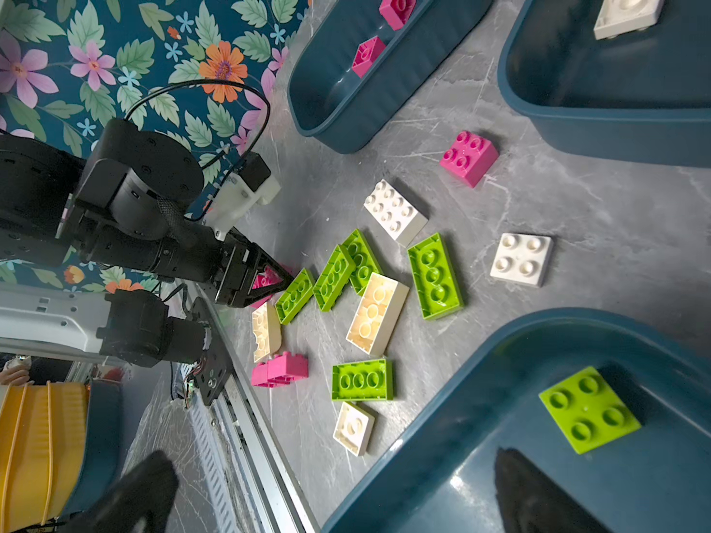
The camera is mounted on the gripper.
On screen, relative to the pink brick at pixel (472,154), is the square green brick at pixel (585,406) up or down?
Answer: Down.
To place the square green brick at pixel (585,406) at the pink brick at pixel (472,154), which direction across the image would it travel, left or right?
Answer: Left.
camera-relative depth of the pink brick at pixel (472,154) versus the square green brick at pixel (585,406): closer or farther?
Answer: Farther.
